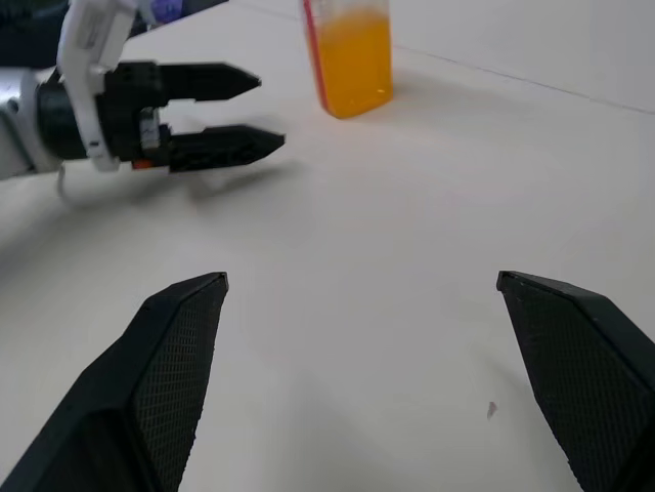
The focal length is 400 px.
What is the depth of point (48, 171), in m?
0.261
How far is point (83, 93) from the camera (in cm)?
22.0
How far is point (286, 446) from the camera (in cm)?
14.1
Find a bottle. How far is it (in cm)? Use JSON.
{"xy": [349, 31], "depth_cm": 27.9}
